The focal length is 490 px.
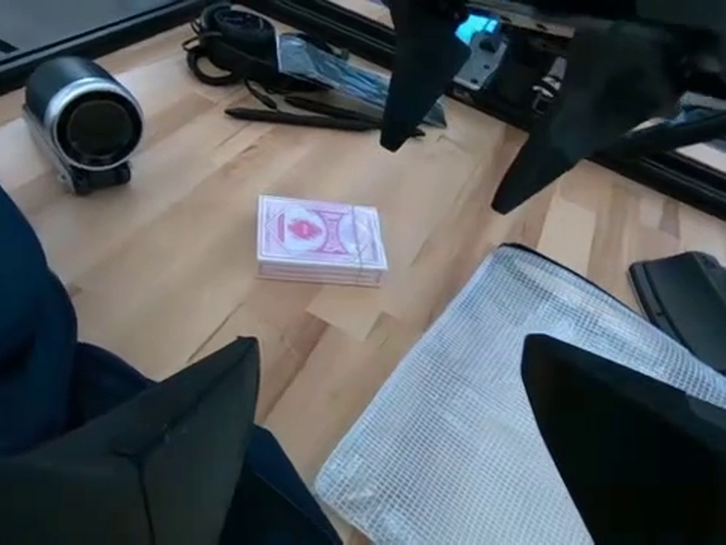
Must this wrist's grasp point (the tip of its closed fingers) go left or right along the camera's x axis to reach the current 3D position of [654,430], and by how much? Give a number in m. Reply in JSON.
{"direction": "right", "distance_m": 0.032}

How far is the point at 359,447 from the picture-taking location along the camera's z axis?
0.27 meters

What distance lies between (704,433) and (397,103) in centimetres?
23.5

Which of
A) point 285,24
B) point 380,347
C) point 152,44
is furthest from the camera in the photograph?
point 285,24

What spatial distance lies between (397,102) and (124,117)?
179 millimetres

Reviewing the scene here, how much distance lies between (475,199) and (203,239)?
0.826 feet

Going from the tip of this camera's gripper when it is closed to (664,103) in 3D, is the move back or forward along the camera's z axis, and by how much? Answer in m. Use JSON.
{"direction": "forward", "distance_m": 0.084}

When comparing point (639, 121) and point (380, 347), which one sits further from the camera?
point (380, 347)

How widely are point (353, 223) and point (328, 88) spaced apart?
19.1 centimetres

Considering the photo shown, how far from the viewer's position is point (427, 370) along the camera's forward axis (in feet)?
1.03

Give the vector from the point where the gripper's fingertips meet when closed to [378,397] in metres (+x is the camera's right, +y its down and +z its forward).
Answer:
(0.002, 0.055, 0.183)

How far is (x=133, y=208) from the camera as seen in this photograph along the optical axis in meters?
0.35

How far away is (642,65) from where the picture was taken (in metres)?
0.18

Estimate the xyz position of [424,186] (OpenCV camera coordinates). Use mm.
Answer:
(57, -79, 456)

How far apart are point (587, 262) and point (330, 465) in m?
0.30

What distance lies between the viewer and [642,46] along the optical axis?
0.17 metres

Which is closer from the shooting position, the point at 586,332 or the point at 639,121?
the point at 639,121

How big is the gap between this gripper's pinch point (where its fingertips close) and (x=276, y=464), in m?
0.10

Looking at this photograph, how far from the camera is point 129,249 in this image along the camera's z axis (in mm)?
328

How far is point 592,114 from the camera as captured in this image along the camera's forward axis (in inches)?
7.96

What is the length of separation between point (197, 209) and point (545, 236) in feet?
0.99

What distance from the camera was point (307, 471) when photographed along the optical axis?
25.8cm

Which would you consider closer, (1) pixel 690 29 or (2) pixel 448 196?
(1) pixel 690 29

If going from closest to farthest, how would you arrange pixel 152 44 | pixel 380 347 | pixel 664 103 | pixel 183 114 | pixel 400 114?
pixel 664 103 < pixel 400 114 < pixel 380 347 < pixel 183 114 < pixel 152 44

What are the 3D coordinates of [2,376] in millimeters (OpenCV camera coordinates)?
(-155, 45, 205)

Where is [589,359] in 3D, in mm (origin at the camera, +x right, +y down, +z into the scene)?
(41, 16, 90)

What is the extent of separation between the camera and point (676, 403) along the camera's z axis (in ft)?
0.24
